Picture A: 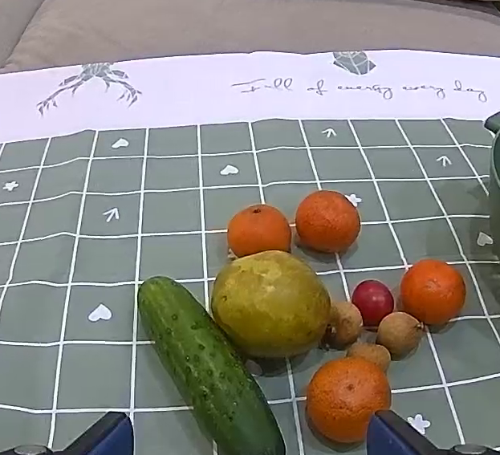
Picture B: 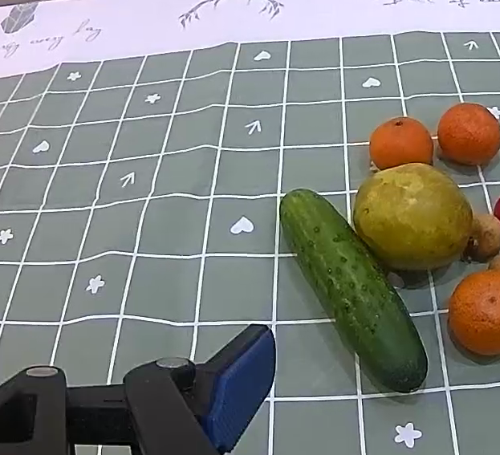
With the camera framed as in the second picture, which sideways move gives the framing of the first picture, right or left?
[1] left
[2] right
[2] right
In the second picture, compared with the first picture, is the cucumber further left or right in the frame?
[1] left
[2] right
[2] right
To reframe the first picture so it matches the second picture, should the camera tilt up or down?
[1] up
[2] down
[2] down
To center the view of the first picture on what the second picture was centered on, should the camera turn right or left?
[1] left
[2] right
[1] left
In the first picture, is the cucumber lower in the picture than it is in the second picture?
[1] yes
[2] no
[1] yes
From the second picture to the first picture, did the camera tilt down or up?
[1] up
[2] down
[1] up
